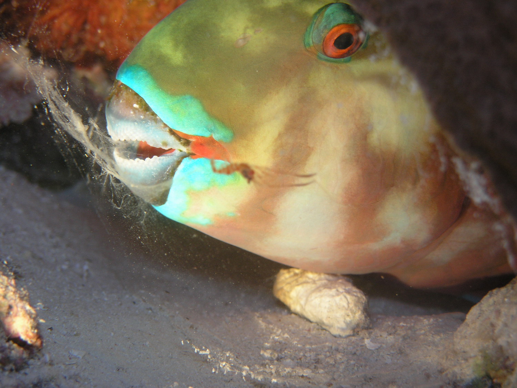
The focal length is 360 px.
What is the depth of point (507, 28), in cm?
5.5
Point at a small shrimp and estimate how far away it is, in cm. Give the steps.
Pixel: (261, 174)
Edges: (212, 166), (312, 181)
Span in the image = sqrt((312 - 212)^2 + (181 - 166)^2) = 101 px
True span: about 2.6 cm
Depth = focal length * true span / span in the image = 360 * 2.6 / 101 = 9.3 cm
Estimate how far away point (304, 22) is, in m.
0.09
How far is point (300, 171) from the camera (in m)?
0.09
